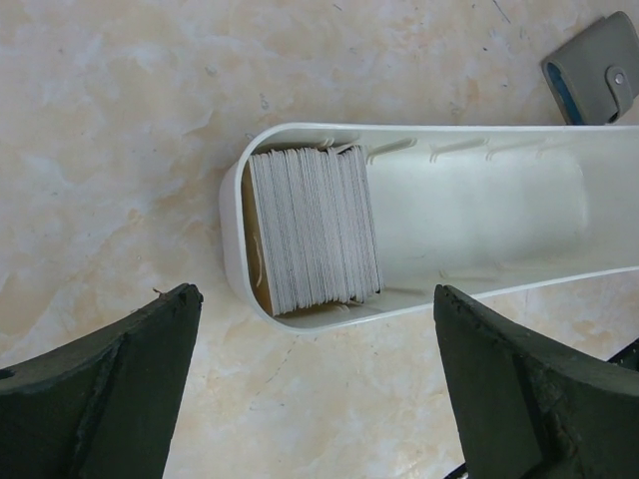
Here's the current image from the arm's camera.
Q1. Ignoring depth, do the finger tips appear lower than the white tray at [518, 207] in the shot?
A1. Yes.

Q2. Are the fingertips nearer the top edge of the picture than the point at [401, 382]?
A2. Yes.

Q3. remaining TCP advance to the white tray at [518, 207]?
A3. 17 centimetres ahead.

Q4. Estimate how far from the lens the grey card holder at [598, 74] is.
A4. Approximately 37 centimetres.

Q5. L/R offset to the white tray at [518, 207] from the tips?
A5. About 17 centimetres right.

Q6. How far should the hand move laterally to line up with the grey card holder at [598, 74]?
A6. Roughly 25 centimetres right.

